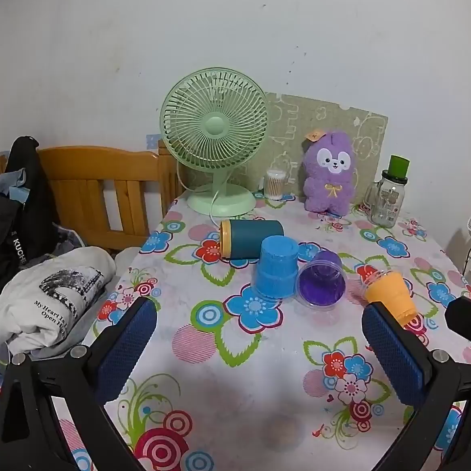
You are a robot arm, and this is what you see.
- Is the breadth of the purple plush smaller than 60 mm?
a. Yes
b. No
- b
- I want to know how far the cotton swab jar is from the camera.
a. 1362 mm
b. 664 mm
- b
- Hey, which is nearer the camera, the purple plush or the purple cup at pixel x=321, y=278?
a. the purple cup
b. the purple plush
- a
